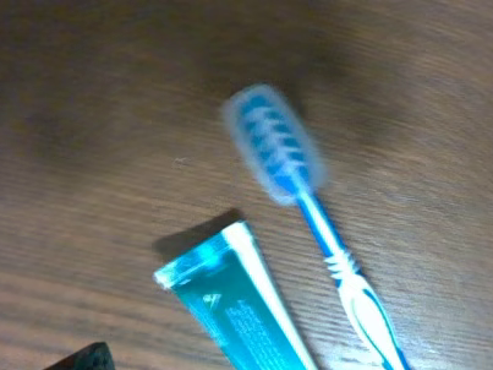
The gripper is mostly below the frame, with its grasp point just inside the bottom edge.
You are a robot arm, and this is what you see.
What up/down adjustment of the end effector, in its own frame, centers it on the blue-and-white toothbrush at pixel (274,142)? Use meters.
Go 0.042 m up.
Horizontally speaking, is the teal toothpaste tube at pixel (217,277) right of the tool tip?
no
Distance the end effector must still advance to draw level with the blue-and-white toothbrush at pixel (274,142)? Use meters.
0.046 m forward.
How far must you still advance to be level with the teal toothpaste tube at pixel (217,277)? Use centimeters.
Still 4.5 cm.
